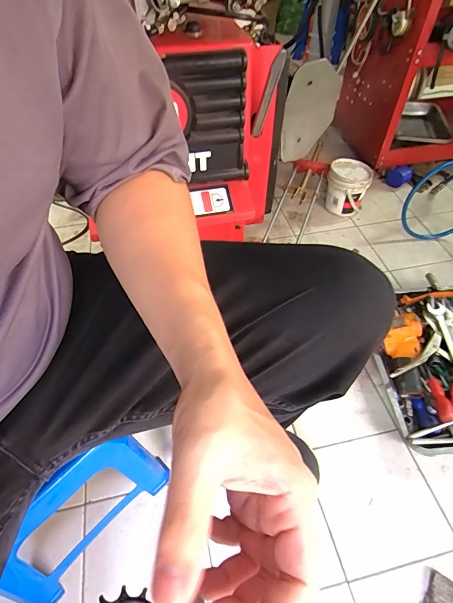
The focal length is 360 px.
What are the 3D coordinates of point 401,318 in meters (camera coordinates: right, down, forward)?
(0.372, 0.035, 0.765)

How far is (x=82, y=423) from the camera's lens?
0.322 meters

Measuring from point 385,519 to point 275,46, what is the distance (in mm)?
865

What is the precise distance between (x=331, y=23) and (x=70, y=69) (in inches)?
50.08

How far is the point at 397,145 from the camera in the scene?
3.938 ft

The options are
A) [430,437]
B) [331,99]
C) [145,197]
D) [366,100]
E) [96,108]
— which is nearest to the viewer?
[96,108]

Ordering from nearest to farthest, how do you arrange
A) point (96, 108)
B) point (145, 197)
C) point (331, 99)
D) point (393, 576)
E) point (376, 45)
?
point (96, 108) < point (145, 197) < point (393, 576) < point (331, 99) < point (376, 45)

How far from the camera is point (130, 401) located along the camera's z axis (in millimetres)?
331

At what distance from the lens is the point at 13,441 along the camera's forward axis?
289mm

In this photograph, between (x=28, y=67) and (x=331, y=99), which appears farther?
(x=331, y=99)

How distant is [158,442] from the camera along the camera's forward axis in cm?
68.3

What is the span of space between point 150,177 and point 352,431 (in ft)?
2.043

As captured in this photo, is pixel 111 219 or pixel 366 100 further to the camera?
pixel 366 100

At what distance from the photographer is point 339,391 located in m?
0.333

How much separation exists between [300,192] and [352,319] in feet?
2.631

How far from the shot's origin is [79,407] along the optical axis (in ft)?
1.041

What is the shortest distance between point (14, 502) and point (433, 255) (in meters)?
1.076

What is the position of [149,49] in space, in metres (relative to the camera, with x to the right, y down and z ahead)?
(-0.058, -0.190, 0.271)

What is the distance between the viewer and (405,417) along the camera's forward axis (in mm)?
697

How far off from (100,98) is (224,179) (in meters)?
0.550

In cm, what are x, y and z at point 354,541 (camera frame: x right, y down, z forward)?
(20.9, 39.0, 58.5)

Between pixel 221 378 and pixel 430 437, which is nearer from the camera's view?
pixel 221 378

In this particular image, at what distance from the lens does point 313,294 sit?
0.306 metres
